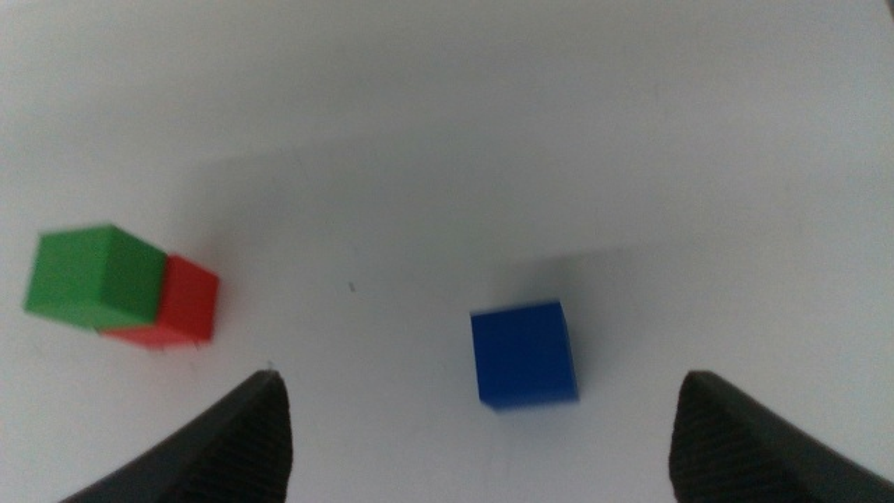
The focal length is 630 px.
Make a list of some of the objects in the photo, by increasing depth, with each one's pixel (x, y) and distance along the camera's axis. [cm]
blue cube: [523, 354]; 32.9 cm
green cube: [99, 277]; 35.2 cm
red cube: [186, 310]; 41.4 cm

